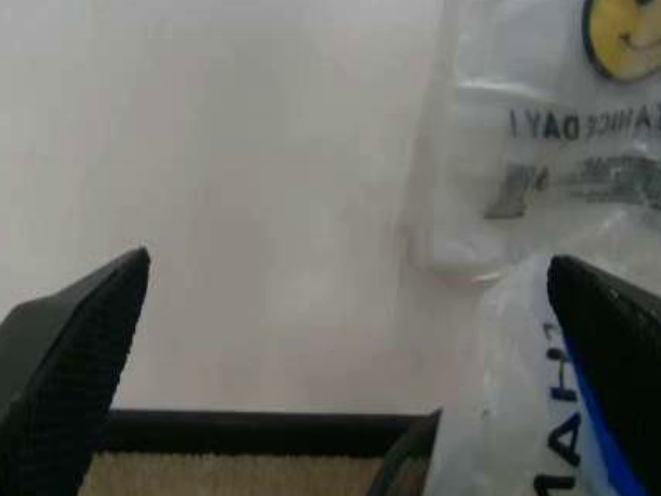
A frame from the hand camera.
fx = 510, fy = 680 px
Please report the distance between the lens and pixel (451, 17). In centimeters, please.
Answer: 37.5 cm
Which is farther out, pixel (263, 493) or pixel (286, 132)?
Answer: pixel (263, 493)
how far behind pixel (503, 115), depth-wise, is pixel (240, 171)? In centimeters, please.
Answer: 5.9 cm
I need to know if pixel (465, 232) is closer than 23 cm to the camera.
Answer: no
